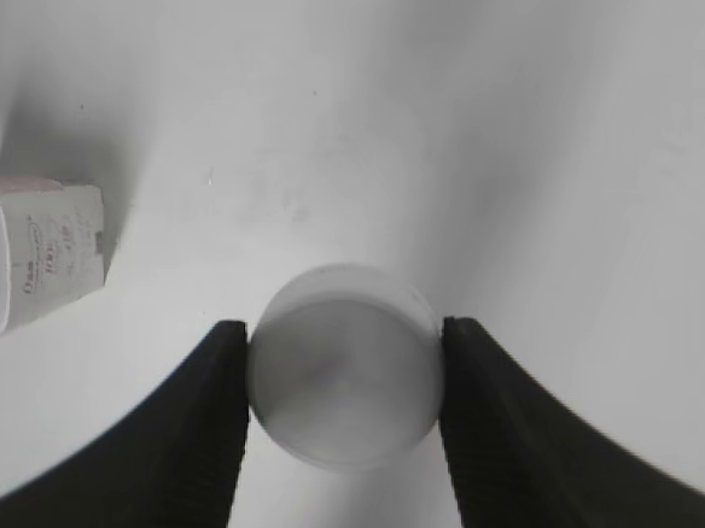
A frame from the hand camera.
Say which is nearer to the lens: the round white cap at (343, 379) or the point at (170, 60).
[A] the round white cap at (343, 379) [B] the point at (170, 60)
[A]
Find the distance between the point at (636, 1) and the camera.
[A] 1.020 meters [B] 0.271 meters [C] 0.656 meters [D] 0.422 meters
[B]
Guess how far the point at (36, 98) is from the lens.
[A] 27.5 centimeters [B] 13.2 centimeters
[A]
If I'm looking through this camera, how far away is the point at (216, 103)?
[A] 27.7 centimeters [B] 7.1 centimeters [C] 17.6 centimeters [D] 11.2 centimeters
[A]
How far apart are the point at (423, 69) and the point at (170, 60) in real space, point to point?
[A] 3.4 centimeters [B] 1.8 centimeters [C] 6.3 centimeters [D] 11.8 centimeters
[D]
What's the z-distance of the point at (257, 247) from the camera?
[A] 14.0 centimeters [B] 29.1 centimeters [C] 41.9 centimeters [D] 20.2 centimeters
[B]
